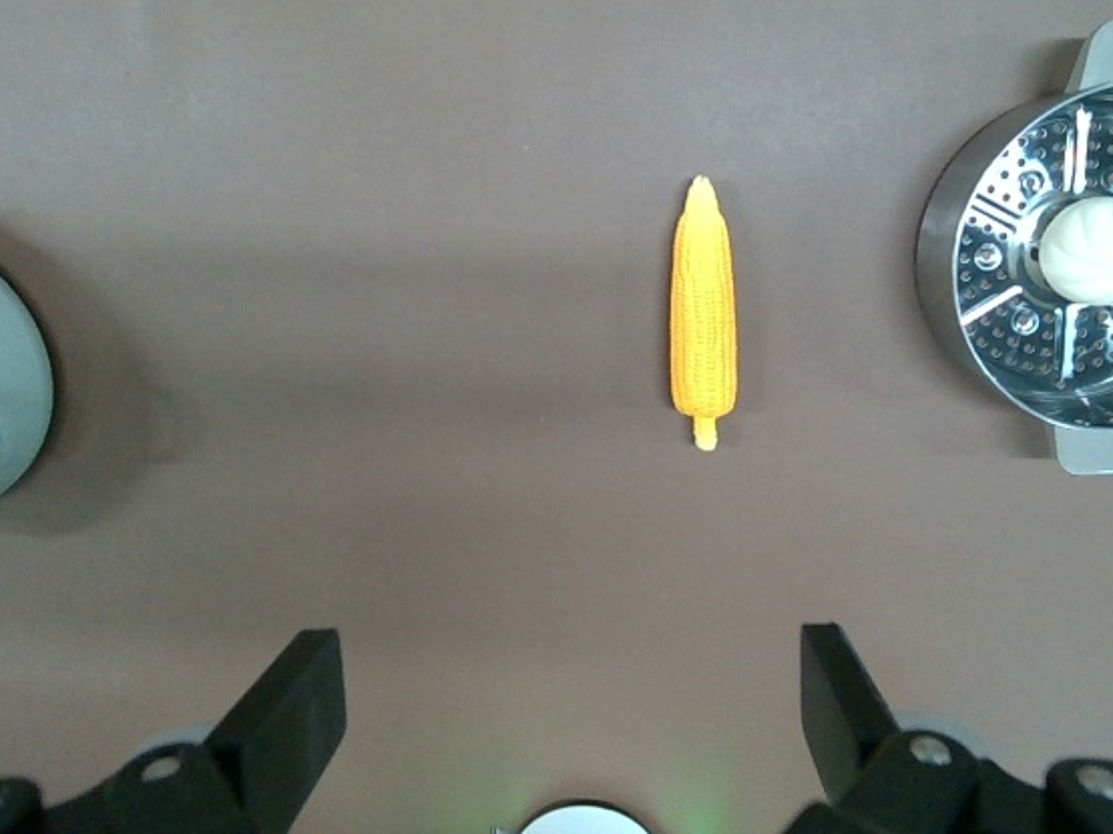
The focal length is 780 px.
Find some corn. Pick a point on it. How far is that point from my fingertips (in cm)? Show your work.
Where the fingertips would meet: pixel (574, 638), depth ~ 16.4 cm
Corn: pixel (704, 306), depth ~ 57.2 cm
Ahead = object depth - fingertip depth = 57.2 - 16.4 = 40.8 cm
Right of the fingertips ~ 6.8 cm
Down from the fingertips ~ -9.5 cm
Total distance = sqrt(ahead**2 + right**2 + down**2) = sqrt(40.8**2 + 6.8**2 + (-9.5)**2) = 42.4 cm
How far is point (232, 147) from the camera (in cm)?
60.0
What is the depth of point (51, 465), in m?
0.668
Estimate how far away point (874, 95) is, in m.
0.570
